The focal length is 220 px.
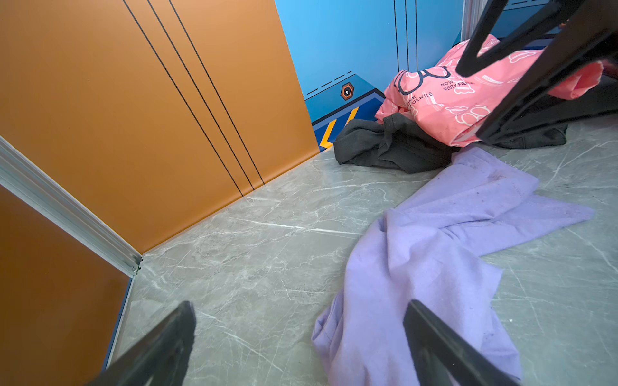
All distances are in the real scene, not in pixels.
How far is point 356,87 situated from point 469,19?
41.8 cm

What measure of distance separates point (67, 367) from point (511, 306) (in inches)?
26.44

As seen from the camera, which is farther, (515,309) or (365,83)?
(365,83)

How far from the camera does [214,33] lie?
0.46 m

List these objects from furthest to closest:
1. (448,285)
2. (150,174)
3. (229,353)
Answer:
1. (150,174)
2. (229,353)
3. (448,285)

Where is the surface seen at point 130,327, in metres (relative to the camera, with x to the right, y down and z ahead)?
(-0.328, 0.248, 0.414)

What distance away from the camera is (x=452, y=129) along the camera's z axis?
0.34 metres

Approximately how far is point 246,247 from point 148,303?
0.721 ft

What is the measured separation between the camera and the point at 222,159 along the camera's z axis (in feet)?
1.93

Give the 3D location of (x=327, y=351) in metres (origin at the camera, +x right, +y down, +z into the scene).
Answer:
(0.029, 0.177, 0.253)

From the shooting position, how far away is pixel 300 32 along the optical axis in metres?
0.53

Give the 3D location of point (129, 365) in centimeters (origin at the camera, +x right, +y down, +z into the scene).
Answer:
(-4.9, 4.7, 6.1)

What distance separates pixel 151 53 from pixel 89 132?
0.20m

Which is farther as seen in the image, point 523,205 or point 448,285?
point 523,205

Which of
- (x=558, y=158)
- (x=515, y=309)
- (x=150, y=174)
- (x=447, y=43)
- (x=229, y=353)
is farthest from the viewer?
(x=447, y=43)

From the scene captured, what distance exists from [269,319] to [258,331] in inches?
0.84

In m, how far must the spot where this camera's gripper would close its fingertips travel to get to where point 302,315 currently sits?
0.26

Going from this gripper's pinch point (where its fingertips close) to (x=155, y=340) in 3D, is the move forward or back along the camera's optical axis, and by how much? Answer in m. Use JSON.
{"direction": "back", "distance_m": 0.024}

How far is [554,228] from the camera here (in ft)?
0.97

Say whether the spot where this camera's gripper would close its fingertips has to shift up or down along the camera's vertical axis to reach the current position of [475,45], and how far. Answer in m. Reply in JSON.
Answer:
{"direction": "up", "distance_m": 0.159}

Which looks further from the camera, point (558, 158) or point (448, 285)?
point (558, 158)

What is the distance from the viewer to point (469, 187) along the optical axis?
35.7cm

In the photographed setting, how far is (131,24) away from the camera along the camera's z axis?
1.348 feet

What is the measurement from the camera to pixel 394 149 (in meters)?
0.46

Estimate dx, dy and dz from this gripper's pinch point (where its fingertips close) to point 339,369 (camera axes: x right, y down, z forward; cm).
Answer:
(3.6, 10.9, 11.2)

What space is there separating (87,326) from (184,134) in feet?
1.35

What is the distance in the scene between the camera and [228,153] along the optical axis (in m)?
0.59
